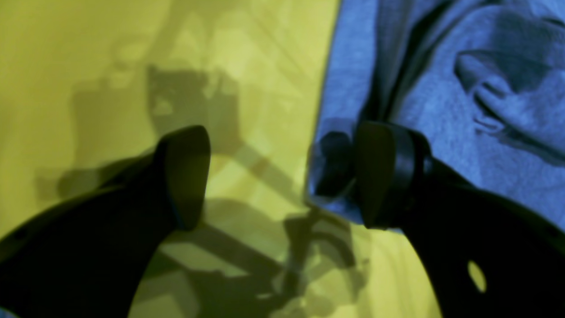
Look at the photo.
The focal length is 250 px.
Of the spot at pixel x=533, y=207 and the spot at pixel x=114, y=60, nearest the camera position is the spot at pixel x=114, y=60.
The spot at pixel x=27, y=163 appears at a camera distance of 106 millimeters.
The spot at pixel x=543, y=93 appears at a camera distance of 120 millimeters.
